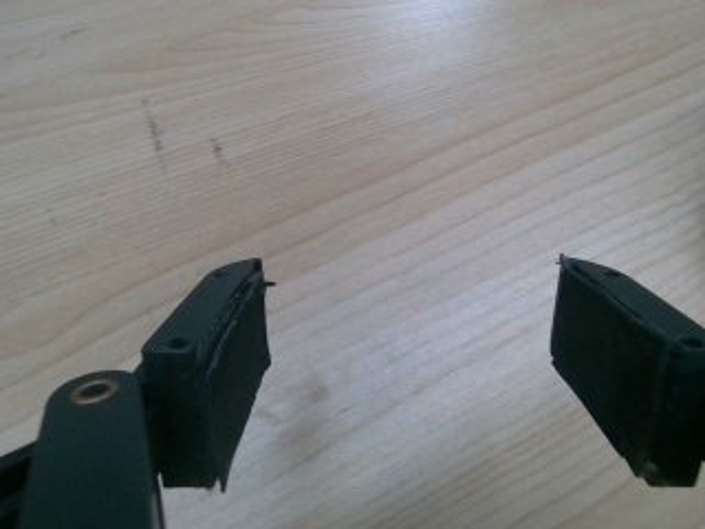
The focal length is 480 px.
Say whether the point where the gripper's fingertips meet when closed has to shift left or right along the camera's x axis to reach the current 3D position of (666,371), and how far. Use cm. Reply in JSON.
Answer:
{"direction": "right", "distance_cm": 3.4}

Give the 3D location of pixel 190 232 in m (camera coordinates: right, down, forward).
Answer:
(-0.058, -0.011, 0.171)

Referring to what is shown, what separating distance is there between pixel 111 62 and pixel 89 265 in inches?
3.92

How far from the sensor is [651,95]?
0.647ft

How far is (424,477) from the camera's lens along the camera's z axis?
5.32 inches

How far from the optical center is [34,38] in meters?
0.217

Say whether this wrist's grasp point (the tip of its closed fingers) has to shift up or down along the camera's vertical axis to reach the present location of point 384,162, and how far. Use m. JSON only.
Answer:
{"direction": "up", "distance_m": 0.047}

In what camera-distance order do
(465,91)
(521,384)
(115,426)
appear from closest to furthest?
(115,426) → (521,384) → (465,91)

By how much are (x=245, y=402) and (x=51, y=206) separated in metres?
0.135

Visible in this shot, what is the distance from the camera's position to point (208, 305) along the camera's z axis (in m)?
0.082

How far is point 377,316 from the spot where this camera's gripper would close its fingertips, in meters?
0.044

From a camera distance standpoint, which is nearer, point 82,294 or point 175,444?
point 175,444

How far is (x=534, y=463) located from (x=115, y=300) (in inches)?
5.55

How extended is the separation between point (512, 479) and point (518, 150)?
11.9 centimetres

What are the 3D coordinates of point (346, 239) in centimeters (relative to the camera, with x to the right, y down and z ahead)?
(-0.2, -0.9, 16.9)

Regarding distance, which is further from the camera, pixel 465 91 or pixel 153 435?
pixel 465 91

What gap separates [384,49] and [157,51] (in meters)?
0.100

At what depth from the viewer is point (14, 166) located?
186mm

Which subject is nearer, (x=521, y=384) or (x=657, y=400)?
(x=657, y=400)

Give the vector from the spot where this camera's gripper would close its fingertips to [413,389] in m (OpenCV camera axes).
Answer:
(0.007, 0.031, 0.033)

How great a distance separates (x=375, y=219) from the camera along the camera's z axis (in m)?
0.173

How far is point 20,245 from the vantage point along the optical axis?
170mm

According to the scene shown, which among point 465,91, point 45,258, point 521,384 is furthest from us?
point 465,91

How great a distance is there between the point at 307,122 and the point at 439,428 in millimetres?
126

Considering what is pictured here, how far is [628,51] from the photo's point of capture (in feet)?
0.686

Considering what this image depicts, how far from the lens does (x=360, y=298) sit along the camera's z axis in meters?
0.159

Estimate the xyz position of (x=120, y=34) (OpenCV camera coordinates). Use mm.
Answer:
(-105, -104, 217)
